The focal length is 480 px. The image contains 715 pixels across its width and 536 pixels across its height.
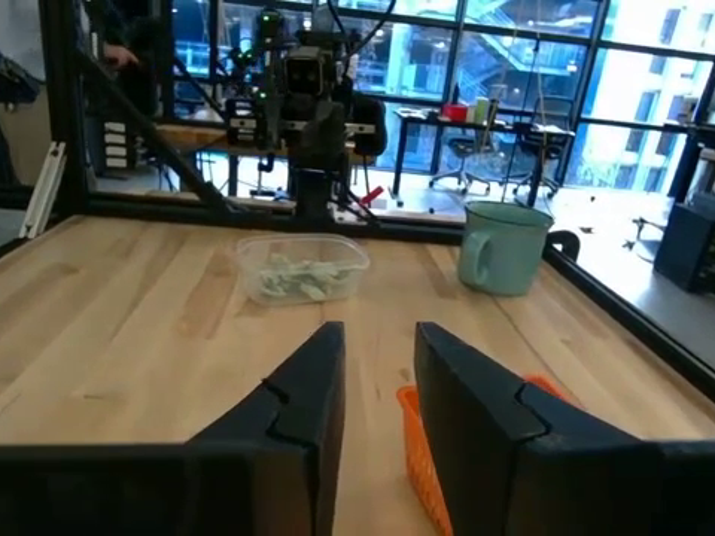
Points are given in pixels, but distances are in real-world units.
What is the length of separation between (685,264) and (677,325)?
0.74 m

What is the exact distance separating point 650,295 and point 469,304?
295.8cm

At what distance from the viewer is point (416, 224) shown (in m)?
0.81

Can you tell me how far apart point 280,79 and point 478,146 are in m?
3.90

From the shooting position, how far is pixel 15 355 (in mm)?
381

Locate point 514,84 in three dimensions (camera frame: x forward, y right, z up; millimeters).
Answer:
(4287, 1378, 1616)

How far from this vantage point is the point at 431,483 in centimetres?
27.7

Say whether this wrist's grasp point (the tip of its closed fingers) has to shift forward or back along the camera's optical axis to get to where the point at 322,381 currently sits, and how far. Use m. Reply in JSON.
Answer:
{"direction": "back", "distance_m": 0.033}

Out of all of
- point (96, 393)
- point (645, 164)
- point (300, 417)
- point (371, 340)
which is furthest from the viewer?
point (645, 164)

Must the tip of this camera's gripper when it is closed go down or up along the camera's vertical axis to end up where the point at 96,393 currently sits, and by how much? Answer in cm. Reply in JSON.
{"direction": "down", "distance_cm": 7.5}

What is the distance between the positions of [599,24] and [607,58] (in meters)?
0.29

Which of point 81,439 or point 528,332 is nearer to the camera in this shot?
point 81,439

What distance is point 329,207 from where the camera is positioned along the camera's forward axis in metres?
0.76

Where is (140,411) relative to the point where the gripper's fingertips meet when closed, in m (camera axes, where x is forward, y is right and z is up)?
(0.231, -0.161, -0.084)

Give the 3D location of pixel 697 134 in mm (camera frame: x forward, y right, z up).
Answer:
(3587, 2487, 974)

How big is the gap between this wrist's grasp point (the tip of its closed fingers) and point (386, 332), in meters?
0.38

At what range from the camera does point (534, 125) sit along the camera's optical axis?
13.566 feet

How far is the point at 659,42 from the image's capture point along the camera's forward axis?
13.826ft

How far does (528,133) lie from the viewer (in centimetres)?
412.0

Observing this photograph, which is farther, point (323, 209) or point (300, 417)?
point (323, 209)

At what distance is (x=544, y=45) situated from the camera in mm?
4195

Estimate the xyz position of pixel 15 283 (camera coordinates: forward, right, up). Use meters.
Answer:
(0.493, -0.357, -0.016)

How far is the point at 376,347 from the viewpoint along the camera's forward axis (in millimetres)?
460

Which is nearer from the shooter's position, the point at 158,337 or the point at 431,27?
the point at 158,337

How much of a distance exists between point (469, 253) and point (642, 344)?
0.21 meters

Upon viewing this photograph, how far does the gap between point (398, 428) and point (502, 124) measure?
4.11 meters

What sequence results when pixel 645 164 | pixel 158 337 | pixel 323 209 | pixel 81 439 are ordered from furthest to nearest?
pixel 645 164, pixel 323 209, pixel 158 337, pixel 81 439
